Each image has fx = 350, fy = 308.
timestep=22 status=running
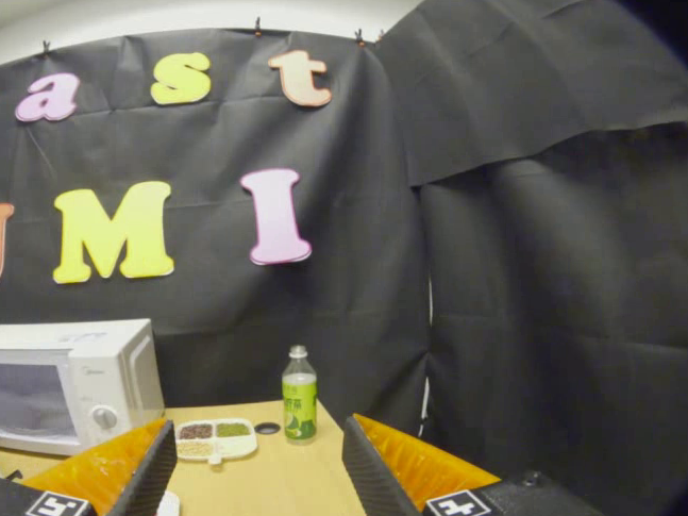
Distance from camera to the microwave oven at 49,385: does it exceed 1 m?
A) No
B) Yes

A

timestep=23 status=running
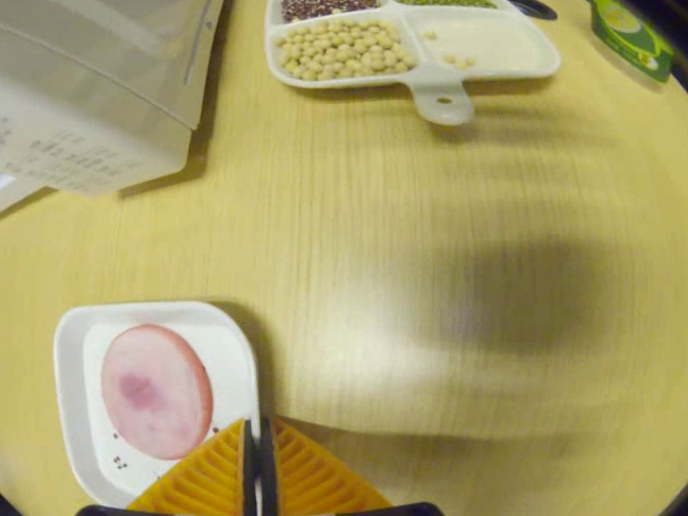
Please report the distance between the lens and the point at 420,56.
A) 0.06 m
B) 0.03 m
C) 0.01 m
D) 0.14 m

D

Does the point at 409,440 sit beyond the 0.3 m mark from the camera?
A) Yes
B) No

B

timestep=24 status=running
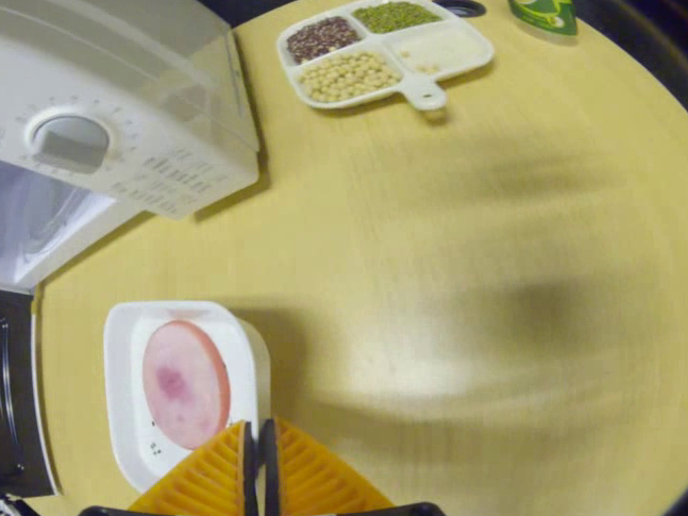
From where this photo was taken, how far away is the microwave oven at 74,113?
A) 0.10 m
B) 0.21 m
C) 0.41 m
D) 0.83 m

A

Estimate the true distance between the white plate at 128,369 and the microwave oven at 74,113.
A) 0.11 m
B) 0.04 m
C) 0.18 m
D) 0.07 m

C

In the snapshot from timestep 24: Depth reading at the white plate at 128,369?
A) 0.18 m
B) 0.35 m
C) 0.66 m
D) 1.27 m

A

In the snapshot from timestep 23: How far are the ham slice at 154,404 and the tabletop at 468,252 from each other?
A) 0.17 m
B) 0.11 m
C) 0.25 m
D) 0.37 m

A

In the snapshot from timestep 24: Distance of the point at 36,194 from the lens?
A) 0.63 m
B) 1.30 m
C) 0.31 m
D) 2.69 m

C

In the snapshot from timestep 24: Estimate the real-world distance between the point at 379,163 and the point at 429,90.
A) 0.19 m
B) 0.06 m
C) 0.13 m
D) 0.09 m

B

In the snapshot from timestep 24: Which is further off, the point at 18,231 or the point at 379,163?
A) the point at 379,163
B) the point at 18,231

B

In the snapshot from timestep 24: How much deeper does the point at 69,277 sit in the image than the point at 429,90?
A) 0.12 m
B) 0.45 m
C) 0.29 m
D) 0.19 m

A

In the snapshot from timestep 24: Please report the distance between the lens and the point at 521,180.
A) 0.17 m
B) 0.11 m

A

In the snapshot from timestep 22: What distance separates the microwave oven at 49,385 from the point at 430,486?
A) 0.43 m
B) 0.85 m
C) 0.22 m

B

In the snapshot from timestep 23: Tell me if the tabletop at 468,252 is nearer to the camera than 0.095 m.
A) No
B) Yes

A

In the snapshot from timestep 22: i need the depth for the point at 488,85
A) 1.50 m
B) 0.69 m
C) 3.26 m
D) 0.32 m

B

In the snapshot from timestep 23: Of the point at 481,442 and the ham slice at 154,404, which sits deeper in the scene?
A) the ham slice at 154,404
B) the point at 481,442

A

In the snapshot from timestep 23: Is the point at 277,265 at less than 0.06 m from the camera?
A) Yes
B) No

B

